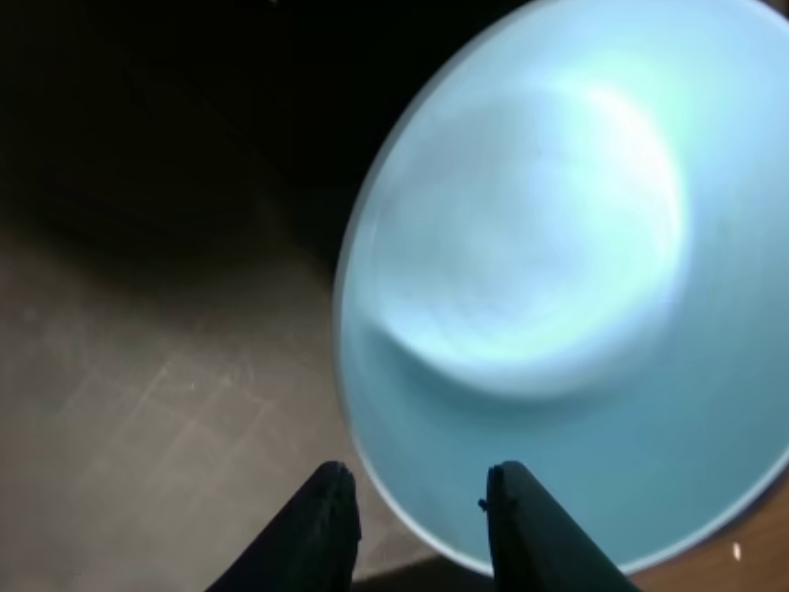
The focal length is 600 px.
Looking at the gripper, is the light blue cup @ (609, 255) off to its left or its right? right
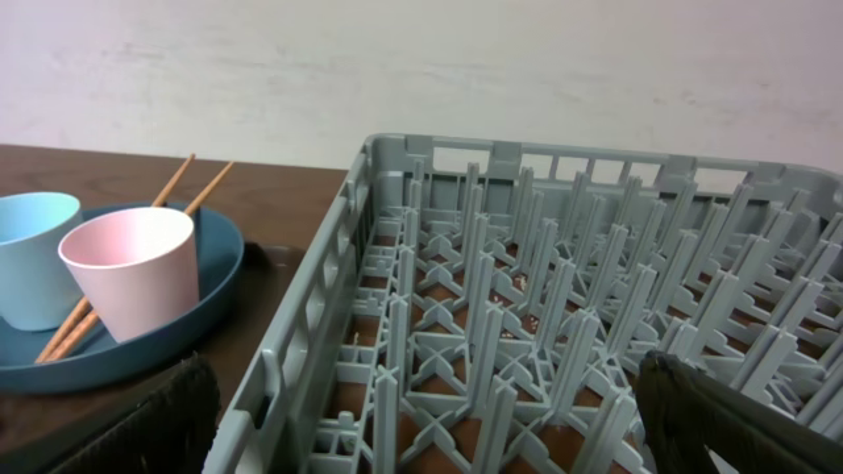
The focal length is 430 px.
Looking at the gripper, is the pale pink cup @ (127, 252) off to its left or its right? left
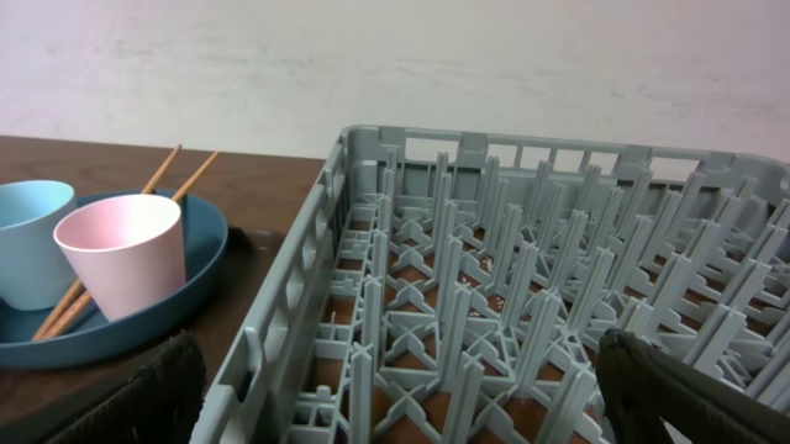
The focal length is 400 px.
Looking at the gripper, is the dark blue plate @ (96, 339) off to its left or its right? left
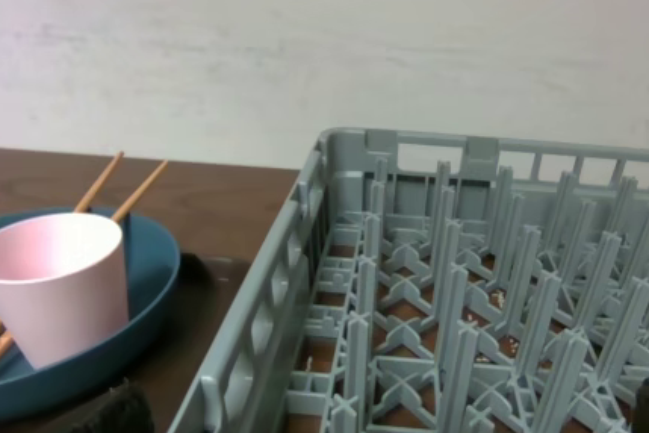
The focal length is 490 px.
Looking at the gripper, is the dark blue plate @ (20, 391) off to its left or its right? left
